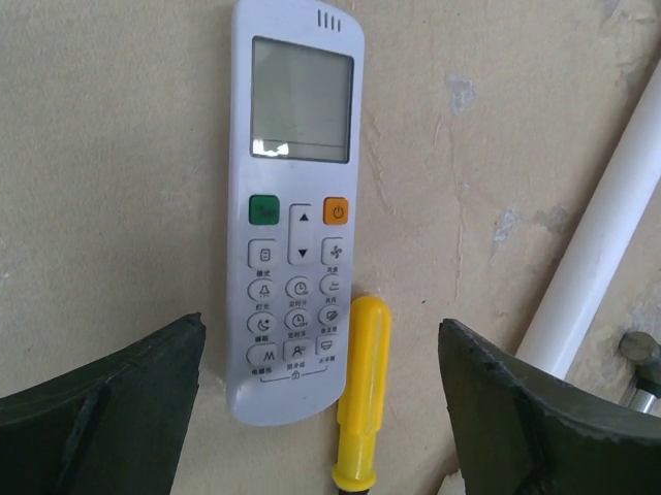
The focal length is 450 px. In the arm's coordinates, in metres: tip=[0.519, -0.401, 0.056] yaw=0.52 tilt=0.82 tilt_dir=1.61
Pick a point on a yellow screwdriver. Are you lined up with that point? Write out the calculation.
Yellow screwdriver: pixel (362, 401)
Going straight down, the gripper lands at: (311, 316)
Offset right in the picture ≈ 0.026 m
Offset up in the picture ≈ -0.041 m
Picture right, in the arm's axes = (cos(yaw), sin(yaw)) = (cos(0.52), sin(0.52)) = (0.868, 0.497)
Picture up, in the arm's axes = (-sin(yaw), cos(yaw)) = (-0.497, 0.868)
Move = offset right × picture right + offset up × picture up = 0.026 × (0.868, 0.497) + (-0.041) × (-0.497, 0.868) = (0.043, -0.023) m
Target = tip + move = (0.519, -0.401) + (0.043, -0.023) = (0.562, -0.424) m
Length of the move = √(0.043² + (-0.023)²) = 0.049 m
Lined up (within 0.02 m)? 0.049 ≥ 0.02, so no
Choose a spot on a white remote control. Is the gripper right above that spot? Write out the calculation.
White remote control: pixel (297, 38)
Going straight down, the gripper lands at: (311, 316)
Offset right in the picture ≈ -0.005 m
Offset up in the picture ≈ 0.092 m
Picture right, in the arm's axes = (cos(yaw), sin(yaw)) = (cos(0.52), sin(0.52)) = (0.868, 0.497)
Picture up, in the arm's axes = (-sin(yaw), cos(yaw)) = (-0.497, 0.868)
Move = offset right × picture right + offset up × picture up = -0.005 × (0.868, 0.497) + 0.092 × (-0.497, 0.868) = (-0.050, 0.077) m
Target = tip + move = (0.519, -0.401) + (-0.050, 0.077) = (0.469, -0.324) m
Length of the move = √((-0.050)² + 0.077²) = 0.092 m
Lined up (within 0.02 m)? 0.092 ≥ 0.02, so no
